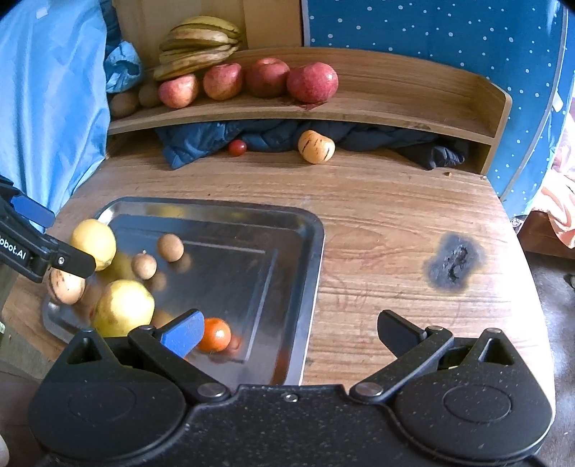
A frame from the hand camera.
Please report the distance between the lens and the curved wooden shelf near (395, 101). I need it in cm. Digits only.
33.3
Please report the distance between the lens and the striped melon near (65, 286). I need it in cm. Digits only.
19.9
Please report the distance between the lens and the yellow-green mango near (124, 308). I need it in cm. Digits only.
17.9
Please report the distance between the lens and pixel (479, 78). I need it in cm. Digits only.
28.2
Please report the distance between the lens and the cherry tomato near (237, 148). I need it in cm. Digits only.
36.4
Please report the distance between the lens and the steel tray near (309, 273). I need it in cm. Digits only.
22.7
